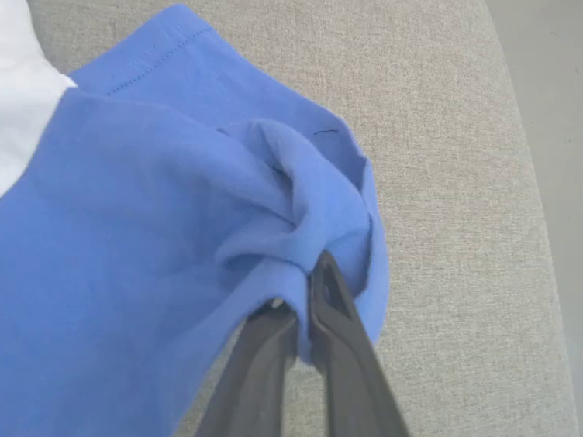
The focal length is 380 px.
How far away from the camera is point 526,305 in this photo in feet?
0.718

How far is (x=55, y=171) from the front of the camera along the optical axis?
0.509 feet

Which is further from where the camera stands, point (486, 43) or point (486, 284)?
point (486, 43)

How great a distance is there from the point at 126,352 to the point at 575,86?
1039 millimetres

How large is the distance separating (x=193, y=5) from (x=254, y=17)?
0.107 feet

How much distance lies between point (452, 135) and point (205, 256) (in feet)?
0.543

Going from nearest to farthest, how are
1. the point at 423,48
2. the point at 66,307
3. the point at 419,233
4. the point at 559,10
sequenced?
the point at 66,307
the point at 419,233
the point at 423,48
the point at 559,10

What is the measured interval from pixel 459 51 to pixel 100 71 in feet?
0.721

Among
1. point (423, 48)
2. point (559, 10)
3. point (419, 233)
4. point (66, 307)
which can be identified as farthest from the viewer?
point (559, 10)

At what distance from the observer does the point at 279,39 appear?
0.209 metres

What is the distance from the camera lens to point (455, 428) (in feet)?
0.604

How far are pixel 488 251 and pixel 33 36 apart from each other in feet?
0.835

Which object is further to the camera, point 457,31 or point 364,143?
point 457,31

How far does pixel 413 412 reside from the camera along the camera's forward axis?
179 millimetres

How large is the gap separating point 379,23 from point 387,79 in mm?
40

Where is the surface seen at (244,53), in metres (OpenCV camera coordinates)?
(-0.024, -0.086, 0.199)

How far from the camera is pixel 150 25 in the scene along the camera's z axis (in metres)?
0.178

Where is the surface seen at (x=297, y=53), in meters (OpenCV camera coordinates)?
(0.003, -0.090, 0.210)

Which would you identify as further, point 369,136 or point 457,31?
point 457,31

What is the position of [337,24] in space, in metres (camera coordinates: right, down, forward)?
(0.027, -0.114, 0.225)

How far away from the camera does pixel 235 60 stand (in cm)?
18.7

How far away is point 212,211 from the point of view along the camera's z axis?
0.152 meters

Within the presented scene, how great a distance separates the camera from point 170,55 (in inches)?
7.06
